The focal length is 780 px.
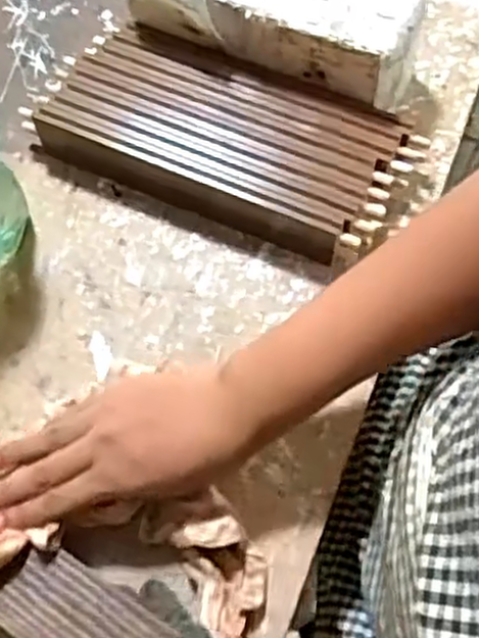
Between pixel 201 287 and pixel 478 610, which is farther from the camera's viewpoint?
pixel 201 287

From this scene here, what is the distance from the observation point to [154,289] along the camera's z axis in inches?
23.70

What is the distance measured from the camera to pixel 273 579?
0.504m

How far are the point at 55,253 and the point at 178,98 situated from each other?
0.156 metres

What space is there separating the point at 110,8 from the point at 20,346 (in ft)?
1.148

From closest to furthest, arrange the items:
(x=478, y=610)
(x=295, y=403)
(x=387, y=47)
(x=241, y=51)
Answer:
(x=478, y=610) < (x=295, y=403) < (x=387, y=47) < (x=241, y=51)

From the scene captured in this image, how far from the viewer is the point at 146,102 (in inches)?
24.22

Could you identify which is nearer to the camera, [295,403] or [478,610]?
[478,610]

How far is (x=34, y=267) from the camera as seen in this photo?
0.608 metres

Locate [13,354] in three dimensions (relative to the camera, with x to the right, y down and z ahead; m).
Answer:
(-0.163, 0.024, 0.581)

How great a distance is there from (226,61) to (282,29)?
0.223 ft

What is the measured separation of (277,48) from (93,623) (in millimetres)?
420

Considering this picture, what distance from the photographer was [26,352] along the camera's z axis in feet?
1.907

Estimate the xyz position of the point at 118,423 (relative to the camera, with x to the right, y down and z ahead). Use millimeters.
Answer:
(-71, 61, 480)

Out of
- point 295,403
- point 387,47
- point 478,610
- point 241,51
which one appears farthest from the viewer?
point 241,51

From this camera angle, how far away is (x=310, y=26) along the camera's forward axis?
570mm

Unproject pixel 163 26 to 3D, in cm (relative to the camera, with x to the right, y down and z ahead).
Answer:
(-6.4, -24.6, 63.7)

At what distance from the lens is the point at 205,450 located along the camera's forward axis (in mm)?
476

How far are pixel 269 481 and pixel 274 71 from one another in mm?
321

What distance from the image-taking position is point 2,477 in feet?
1.656

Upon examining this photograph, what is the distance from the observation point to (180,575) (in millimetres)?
508

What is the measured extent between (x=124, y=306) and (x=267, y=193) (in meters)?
0.138

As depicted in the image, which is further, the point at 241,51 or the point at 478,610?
the point at 241,51
